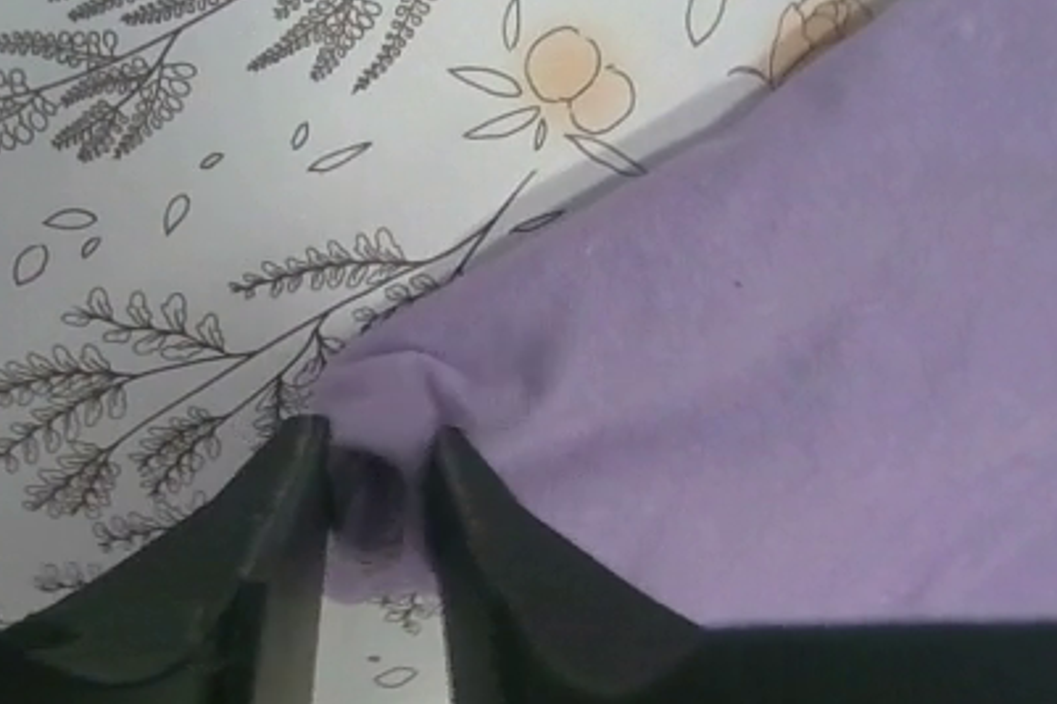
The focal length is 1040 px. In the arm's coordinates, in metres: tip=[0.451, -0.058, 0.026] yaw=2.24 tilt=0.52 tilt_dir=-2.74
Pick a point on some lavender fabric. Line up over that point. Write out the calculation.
Lavender fabric: at (897, 354)
Where the gripper would land: (372, 440)
Error right in the picture ≈ 0.083 m
Error up in the picture ≈ 0.008 m
Picture right, in the arm's axes = (cos(yaw), sin(yaw)) = (cos(2.24), sin(2.24)) = (-0.620, 0.784)
Picture up, in the arm's axes = (-sin(yaw), cos(yaw)) = (-0.784, -0.620)
Move = error right × picture right + error up × picture up = 0.083 × (-0.620, 0.784) + 0.008 × (-0.784, -0.620) = (-0.058, 0.060) m
Goal = tip + move = (0.451, -0.058) + (-0.058, 0.060) = (0.393, 0.002) m
Distance to move = √((-0.058)² + 0.060²) = 0.083 m
Lined up to begin with (within 0.02 m)? 0.083 ≥ 0.02, so no
